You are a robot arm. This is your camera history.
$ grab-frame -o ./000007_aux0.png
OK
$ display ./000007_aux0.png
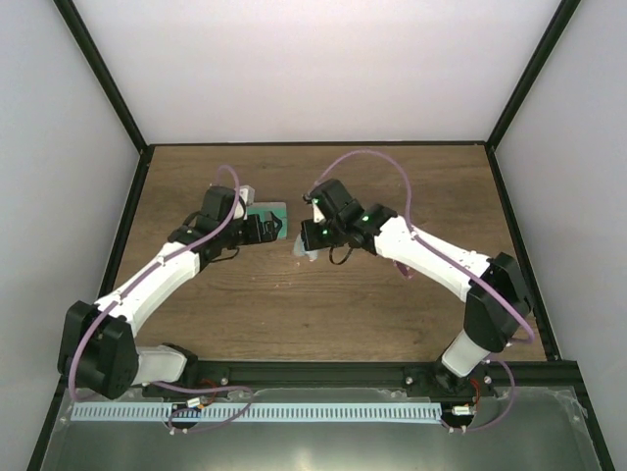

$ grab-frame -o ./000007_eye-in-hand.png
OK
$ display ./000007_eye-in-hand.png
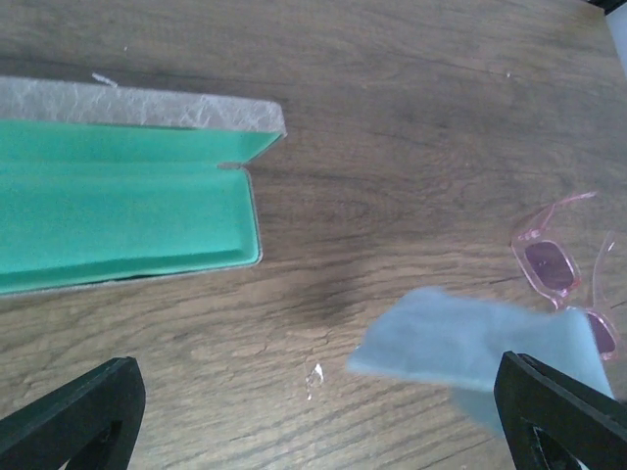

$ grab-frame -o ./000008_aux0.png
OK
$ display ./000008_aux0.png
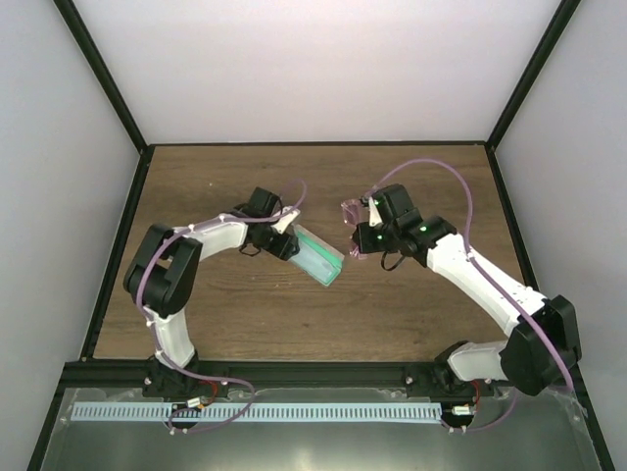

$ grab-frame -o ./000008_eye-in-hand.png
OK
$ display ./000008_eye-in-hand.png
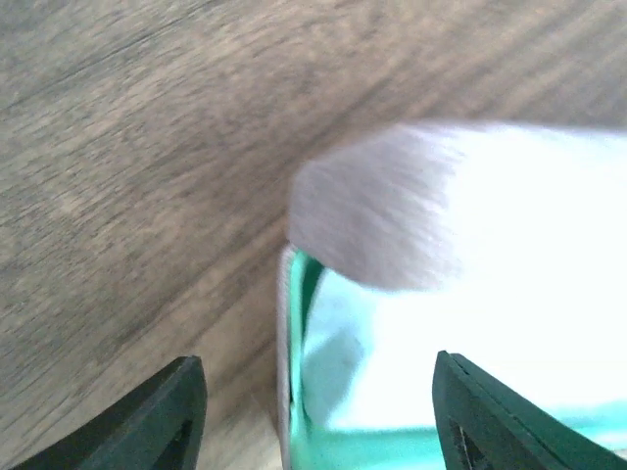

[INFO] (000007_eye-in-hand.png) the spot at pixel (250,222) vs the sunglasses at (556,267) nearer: The spot at pixel (250,222).
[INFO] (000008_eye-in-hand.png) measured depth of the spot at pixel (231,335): 111 mm.
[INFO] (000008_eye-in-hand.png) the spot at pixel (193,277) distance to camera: 109 mm.
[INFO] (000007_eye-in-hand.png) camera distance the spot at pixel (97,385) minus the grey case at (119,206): -148 mm.
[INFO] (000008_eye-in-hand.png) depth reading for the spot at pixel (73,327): 102 mm.
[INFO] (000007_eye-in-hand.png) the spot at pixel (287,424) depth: 240 mm.
